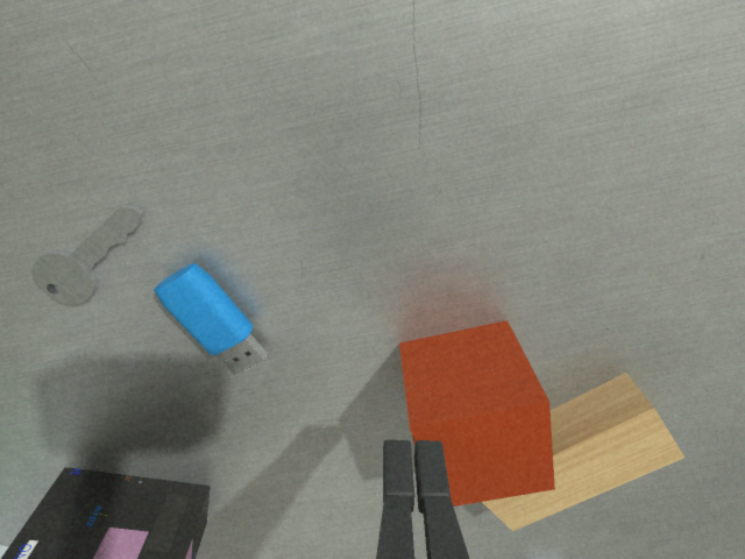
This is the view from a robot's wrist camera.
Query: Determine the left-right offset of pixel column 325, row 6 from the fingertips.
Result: 0.9 in left
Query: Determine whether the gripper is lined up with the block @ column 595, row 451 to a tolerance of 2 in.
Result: no
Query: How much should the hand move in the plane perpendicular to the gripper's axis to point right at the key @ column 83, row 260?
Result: 4.1 in left / 1.4 in up
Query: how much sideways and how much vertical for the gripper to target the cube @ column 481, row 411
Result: 0.8 in right / 0.1 in up
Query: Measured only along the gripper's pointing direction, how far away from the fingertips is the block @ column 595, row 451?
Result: 1.3 in
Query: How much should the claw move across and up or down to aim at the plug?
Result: 2.5 in left / 0.7 in up
